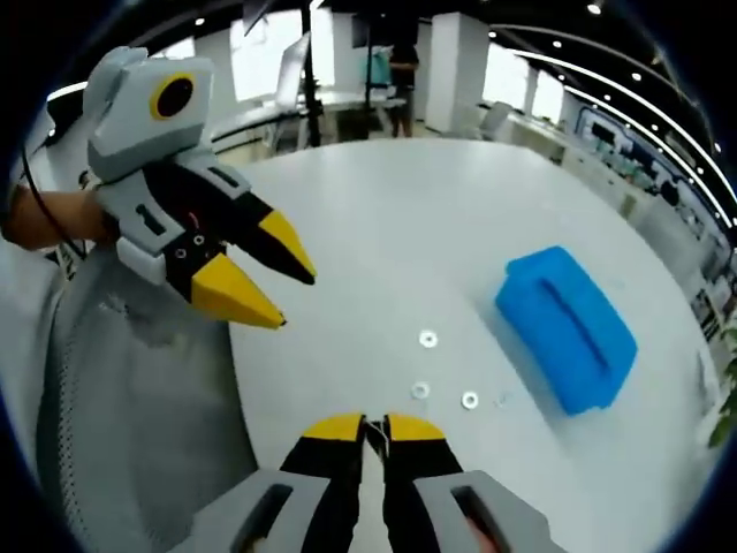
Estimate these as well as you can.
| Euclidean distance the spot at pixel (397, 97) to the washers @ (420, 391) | 234 cm |
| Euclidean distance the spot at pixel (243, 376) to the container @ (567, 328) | 35 cm |
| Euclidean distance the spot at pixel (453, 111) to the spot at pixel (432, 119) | 47 cm |
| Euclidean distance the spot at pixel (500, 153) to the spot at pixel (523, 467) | 84 cm |
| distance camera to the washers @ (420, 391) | 19 cm |
